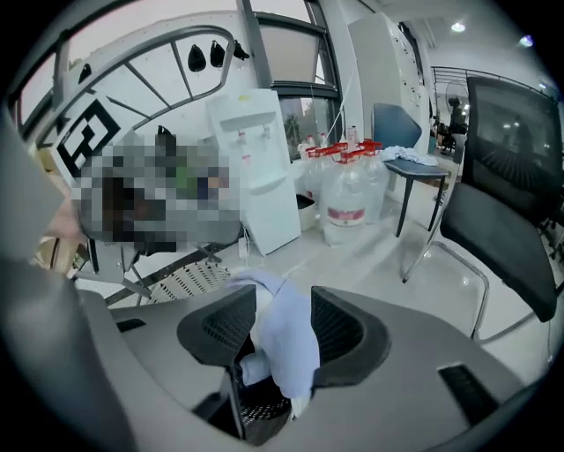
Calculate the distance from the spot at pixel <298, 211> to the spot at pixel <370, 305>. Give it in mm.
Answer:
734
What depth does the camera see the spot at pixel <302, 132> at in mm?
Answer:
1309
How far away does the spot at pixel <222, 107> sit from the point where this was shot in mm?
Answer:
371
Checking: how far is the spot at pixel <298, 211> from my camera right now in mm?
Answer:
792
If you measured straight from the spot at pixel <222, 107> to the spot at pixel <355, 105> with a ruler, what would you get in mm?
Answer:
1371
Which is more close to camera, the spot at pixel <370, 305> or the spot at pixel <315, 192>?
Answer:
spot at pixel <370, 305>
Length of the straight line joining the spot at pixel <315, 192> and the spot at pixel <302, 132> in mm?
Answer:
901
